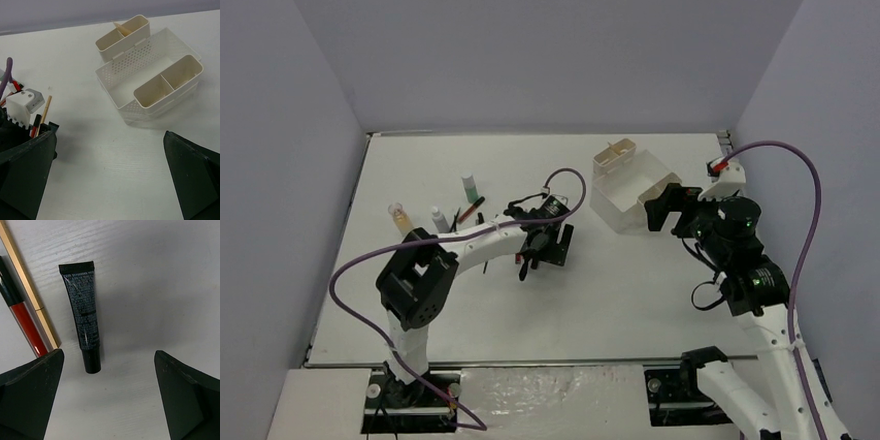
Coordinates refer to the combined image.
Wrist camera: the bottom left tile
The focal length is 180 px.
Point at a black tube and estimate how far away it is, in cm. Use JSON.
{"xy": [83, 318], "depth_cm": 14.3}
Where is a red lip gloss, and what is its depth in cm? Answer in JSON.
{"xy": [21, 314], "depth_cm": 14.9}
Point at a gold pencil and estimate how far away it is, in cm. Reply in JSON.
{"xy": [25, 284], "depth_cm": 14.5}
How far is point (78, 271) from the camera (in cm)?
13.5
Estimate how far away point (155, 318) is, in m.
0.161
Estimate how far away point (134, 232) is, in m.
0.135
